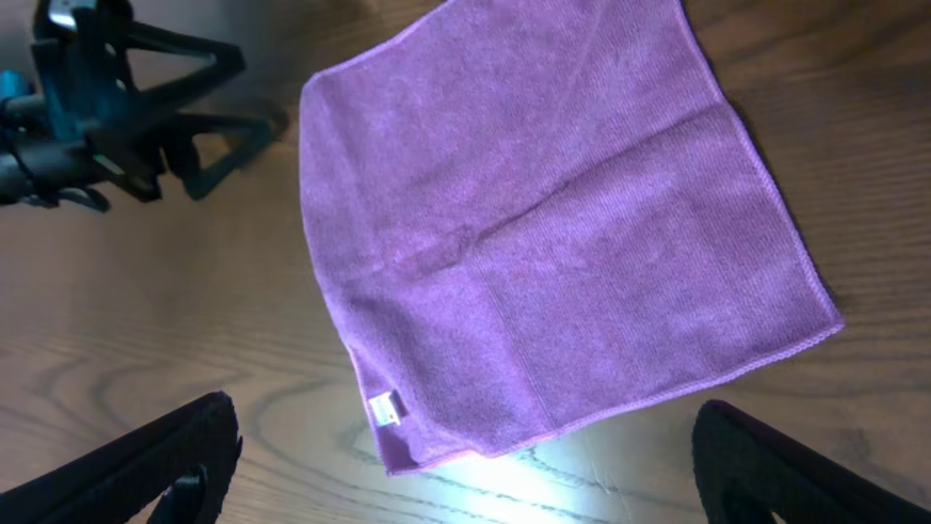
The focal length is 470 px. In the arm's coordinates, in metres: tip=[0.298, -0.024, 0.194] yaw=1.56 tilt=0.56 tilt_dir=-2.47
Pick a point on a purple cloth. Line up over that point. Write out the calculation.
Purple cloth: at (568, 275)
Spot straight below the gripper: (587, 317)
Error right in the picture ≈ -0.012 m
Error up in the picture ≈ 0.025 m
Picture right, in the arm's axes = (cos(yaw), sin(yaw)) = (cos(1.56), sin(1.56)) = (0.011, 1.000)
Picture up, in the arm's axes = (-sin(yaw), cos(yaw)) = (-1.000, 0.011)
Move = error right * picture right + error up * picture up = -0.012 * (0.011, 1.000) + 0.025 * (-1.000, 0.011) = (-0.025, -0.012) m
Goal = tip + move = (0.298, -0.024) + (-0.025, -0.012) = (0.273, -0.036) m
Length of the move = sqrt((-0.025)^2 + (-0.012)^2) = 0.028 m
Lined up to begin with (within 0.02 m)? 0.028 >= 0.02, so no
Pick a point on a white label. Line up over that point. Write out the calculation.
White label: at (383, 402)
Spot straight below the gripper: (587, 317)
Error right in the picture ≈ -0.142 m
Error up in the picture ≈ -0.070 m
Picture right, in the arm's axes = (cos(yaw), sin(yaw)) = (cos(1.56), sin(1.56)) = (0.011, 1.000)
Picture up, in the arm's axes = (-sin(yaw), cos(yaw)) = (-1.000, 0.011)
Move = error right * picture right + error up * picture up = -0.142 * (0.011, 1.000) + (-0.070) * (-1.000, 0.011) = (0.068, -0.143) m
Goal = tip + move = (0.298, -0.024) + (0.068, -0.143) = (0.366, -0.167) m
Length of the move = sqrt(0.068^2 + (-0.143)^2) = 0.158 m
Lined up to begin with (within 0.02 m)? 0.158 >= 0.02, so no
